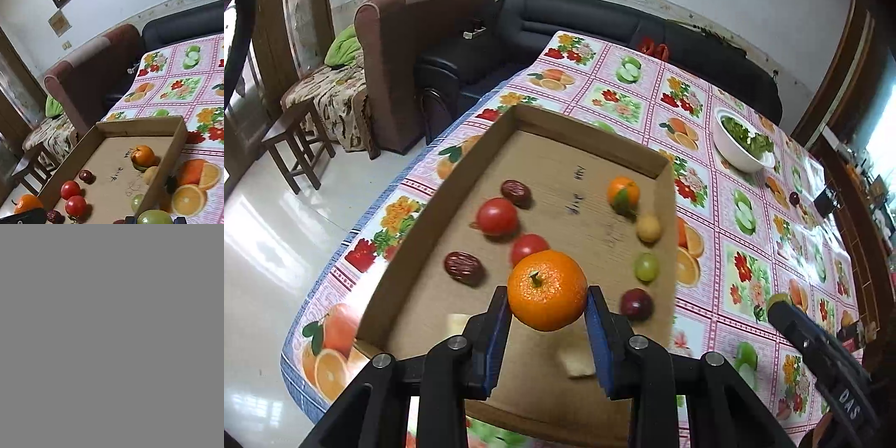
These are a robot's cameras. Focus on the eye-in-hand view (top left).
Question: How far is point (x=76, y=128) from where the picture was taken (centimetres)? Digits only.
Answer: 162.5

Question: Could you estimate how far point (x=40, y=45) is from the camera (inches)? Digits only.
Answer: 114.7

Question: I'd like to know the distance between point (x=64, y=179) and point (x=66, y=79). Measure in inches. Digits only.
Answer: 43.4

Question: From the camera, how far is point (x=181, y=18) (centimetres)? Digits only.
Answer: 145.5

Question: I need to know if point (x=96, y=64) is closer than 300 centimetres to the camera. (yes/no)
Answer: Yes.

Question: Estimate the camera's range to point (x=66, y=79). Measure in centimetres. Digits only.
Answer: 139.3

